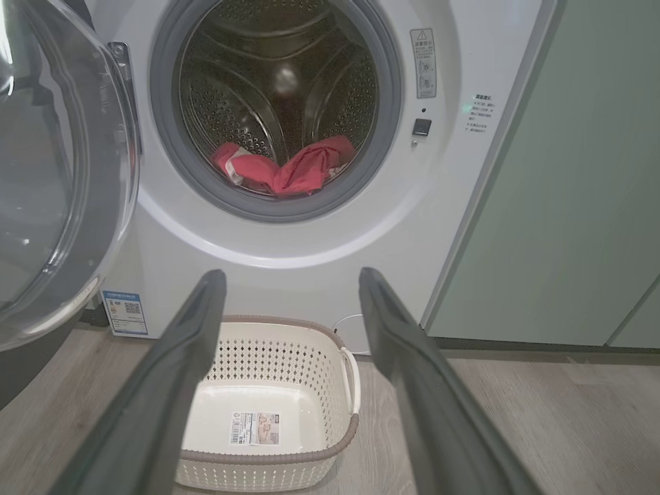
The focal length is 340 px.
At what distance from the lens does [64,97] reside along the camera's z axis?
29.9 cm

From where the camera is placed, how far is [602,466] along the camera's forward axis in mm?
623

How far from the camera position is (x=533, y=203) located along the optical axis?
57.5cm

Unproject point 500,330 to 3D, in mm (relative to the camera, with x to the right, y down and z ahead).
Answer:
(363, 177, 732)

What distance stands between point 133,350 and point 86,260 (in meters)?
0.44

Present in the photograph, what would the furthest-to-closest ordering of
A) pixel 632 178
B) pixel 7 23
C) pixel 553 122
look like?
1. pixel 632 178
2. pixel 553 122
3. pixel 7 23

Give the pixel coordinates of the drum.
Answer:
(276, 89)

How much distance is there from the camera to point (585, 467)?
2.030 ft

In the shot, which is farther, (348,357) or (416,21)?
(348,357)

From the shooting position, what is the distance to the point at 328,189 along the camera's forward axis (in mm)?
558

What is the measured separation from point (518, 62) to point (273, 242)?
1.407 feet

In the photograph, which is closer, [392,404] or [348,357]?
[348,357]

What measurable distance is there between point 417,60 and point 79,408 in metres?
0.79

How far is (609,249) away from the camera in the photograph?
0.64 m

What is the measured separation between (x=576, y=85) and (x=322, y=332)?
526 millimetres

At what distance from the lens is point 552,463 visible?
61.5 centimetres

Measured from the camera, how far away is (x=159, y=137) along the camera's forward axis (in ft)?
1.58

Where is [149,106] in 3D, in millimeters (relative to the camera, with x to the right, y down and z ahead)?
(-254, -200, 461)
